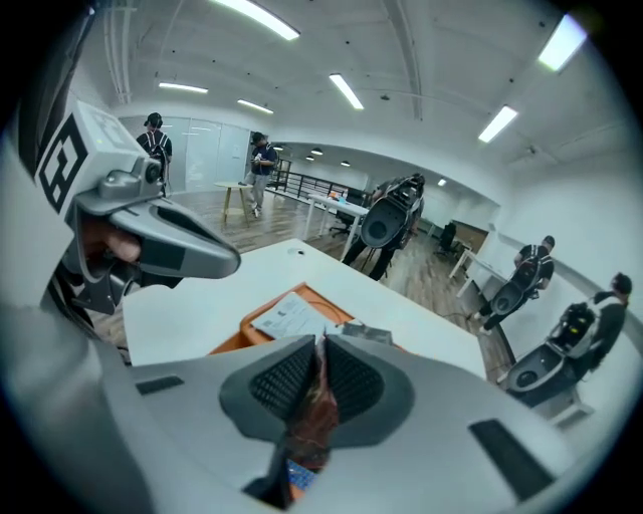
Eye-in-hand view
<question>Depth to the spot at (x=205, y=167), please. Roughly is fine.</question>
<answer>3.5 meters</answer>
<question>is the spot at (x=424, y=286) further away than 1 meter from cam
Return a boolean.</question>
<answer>true</answer>
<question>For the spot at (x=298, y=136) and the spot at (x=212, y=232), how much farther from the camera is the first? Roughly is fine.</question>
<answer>4.0 meters</answer>
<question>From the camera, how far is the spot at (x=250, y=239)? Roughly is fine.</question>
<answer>2.1 meters</answer>
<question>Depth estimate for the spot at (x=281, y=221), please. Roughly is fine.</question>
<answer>3.0 meters</answer>
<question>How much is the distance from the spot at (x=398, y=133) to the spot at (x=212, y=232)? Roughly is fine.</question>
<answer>4.6 meters</answer>
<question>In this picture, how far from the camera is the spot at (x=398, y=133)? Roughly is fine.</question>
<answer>2.9 meters</answer>
